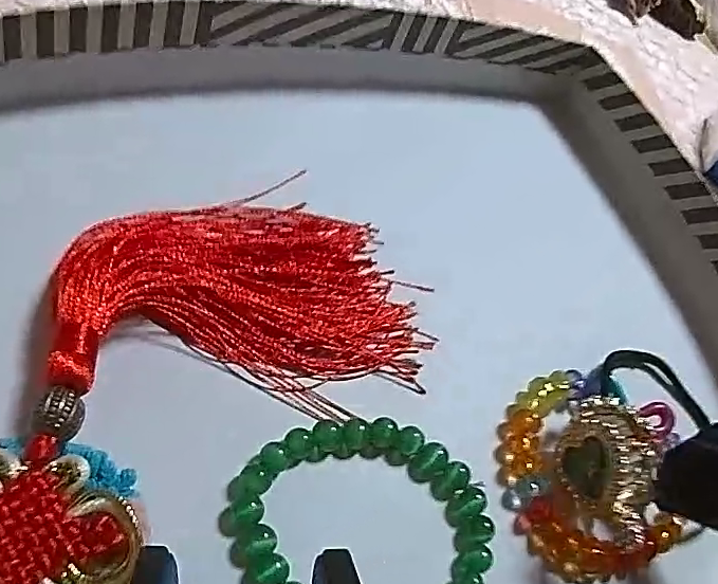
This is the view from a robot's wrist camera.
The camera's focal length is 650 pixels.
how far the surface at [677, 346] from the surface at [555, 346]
roughly 6.8 cm
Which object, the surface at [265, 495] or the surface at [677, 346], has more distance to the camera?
The surface at [677, 346] lies farther out.
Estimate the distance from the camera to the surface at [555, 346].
Approximately 20.6 cm.
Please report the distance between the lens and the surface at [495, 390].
That's 18.7 cm.
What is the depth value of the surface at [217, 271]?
Roughly 16.8 cm from the viewpoint.
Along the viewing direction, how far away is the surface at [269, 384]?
Estimated at 16.1 cm.
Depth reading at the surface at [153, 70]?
Looks like 20.2 cm.
